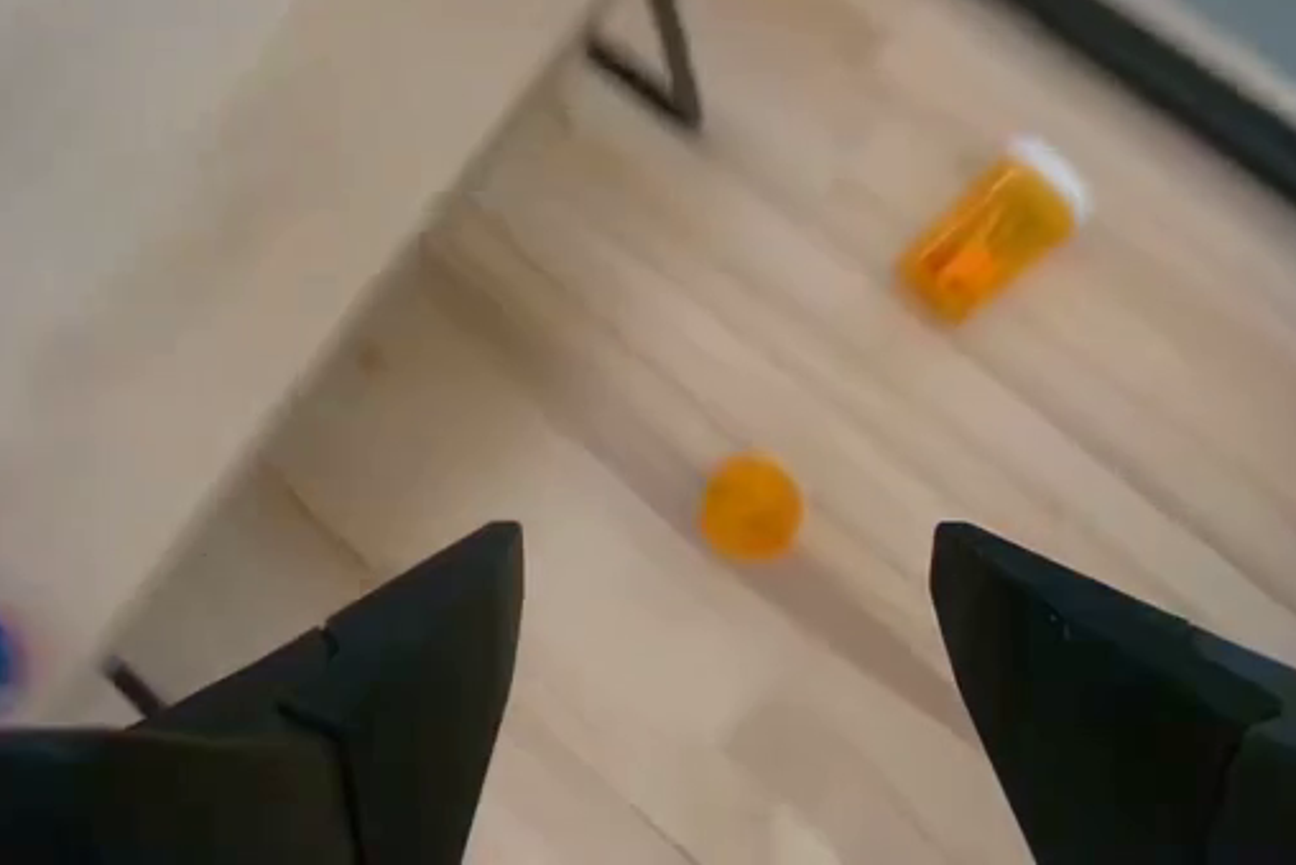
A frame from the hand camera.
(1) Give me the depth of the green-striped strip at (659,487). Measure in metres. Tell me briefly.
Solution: I can't spot any green-striped strip.
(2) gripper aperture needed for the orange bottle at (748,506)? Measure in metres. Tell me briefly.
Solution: The orange bottle at (748,506): about 0.039 m.
